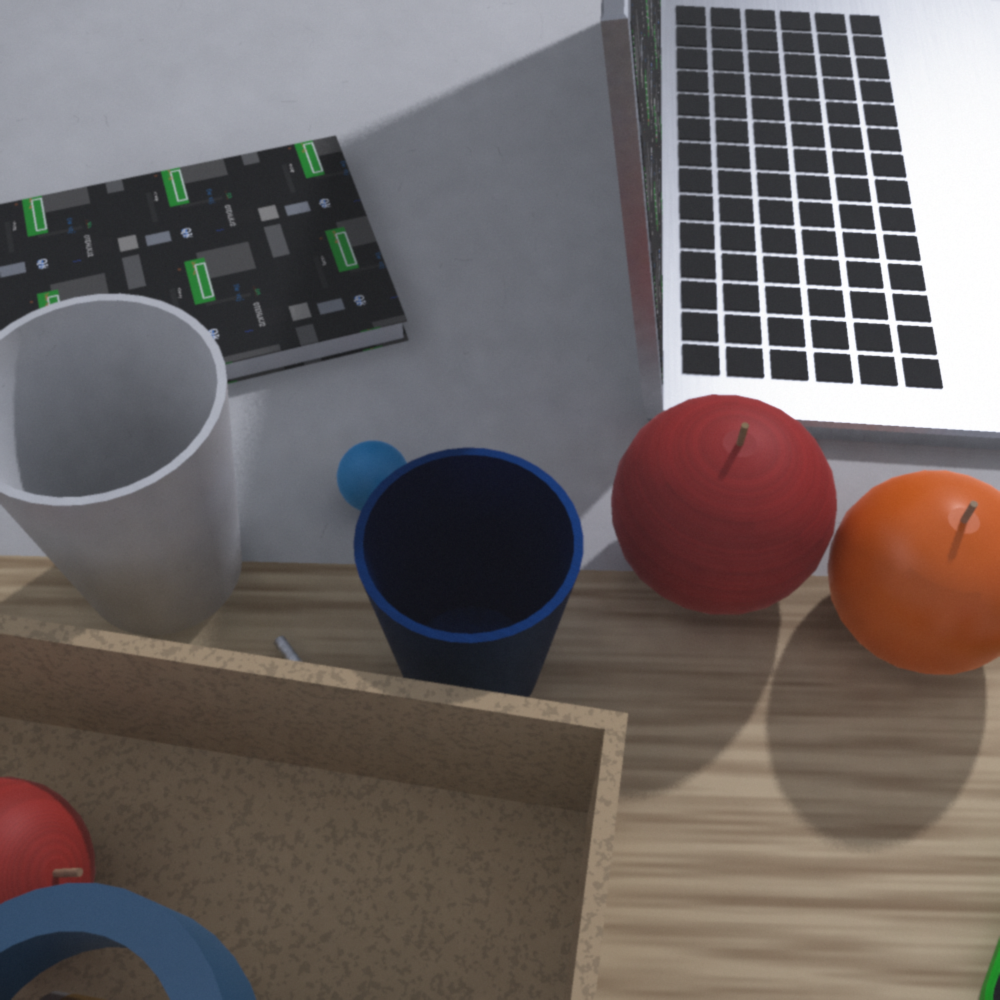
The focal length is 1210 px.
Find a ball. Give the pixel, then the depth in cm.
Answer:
[366,470], 47.0 cm

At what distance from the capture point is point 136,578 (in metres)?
0.412

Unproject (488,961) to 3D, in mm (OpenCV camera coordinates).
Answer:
(-4, 149, 390)

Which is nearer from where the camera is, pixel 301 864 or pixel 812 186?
pixel 301 864

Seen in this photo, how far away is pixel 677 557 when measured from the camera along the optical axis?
16.47 inches

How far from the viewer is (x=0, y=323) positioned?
529 millimetres

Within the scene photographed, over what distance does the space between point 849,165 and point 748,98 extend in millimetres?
68

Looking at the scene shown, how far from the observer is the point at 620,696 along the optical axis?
446 millimetres

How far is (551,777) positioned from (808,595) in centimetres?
13.8

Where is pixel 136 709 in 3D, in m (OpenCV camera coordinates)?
(-0.123, 0.071, 0.408)

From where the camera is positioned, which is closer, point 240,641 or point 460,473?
point 460,473

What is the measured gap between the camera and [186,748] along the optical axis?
16.92 inches

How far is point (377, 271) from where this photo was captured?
0.549m

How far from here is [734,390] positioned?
1.688 ft

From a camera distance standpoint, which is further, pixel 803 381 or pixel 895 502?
pixel 803 381

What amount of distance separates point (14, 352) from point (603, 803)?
0.796 feet

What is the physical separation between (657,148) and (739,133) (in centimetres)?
9.4

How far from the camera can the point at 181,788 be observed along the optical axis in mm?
421
